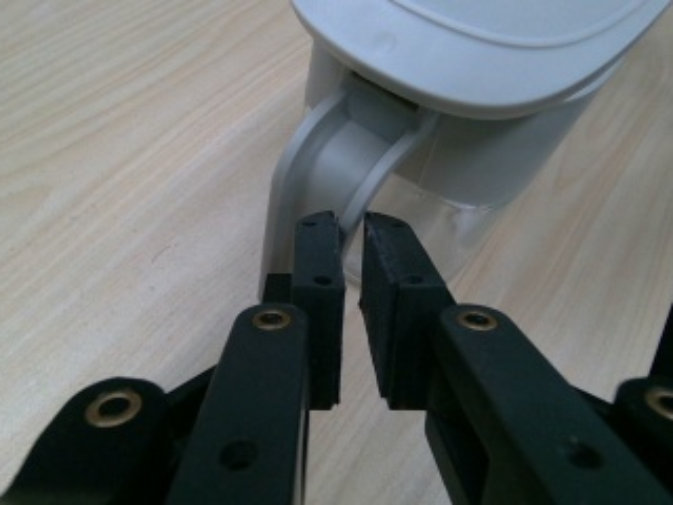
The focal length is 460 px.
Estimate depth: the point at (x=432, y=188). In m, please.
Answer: Around 0.11 metres.
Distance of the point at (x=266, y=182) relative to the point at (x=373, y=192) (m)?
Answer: Estimated: 0.12 metres.
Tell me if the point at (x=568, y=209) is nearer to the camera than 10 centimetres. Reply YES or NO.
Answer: NO
